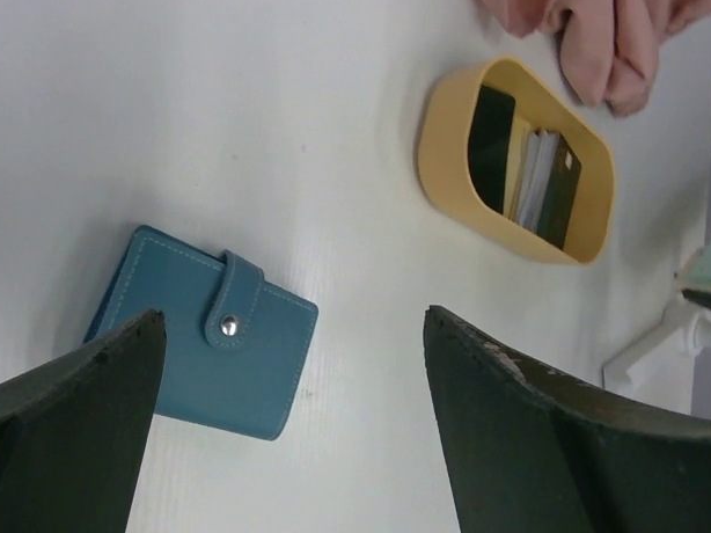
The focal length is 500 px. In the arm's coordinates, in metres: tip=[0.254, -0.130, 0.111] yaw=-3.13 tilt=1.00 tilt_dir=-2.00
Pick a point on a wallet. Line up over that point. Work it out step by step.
Wallet: at (237, 321)
Where the gripper would land: (186, 296)
Error right in the picture ≈ 0.023 m
Error up in the picture ≈ -0.012 m
Picture right, in the arm's axes = (cos(yaw), sin(yaw)) = (cos(-3.13), sin(-3.13)) = (-1.000, -0.012)
Picture up, in the arm's axes = (-sin(yaw), cos(yaw)) = (0.012, -1.000)
Move = error right · picture right + error up · picture up = 0.023 · (-1.000, -0.012) + (-0.012) · (0.012, -1.000) = (-0.023, 0.012) m
Goal = tip + move = (0.254, -0.130) + (-0.023, 0.012) = (0.231, -0.118) m
Length of the move = √((-0.023)² + 0.012²) = 0.026 m
Already lined up (within 0.02 m)? 0.026 ≥ 0.02, so no
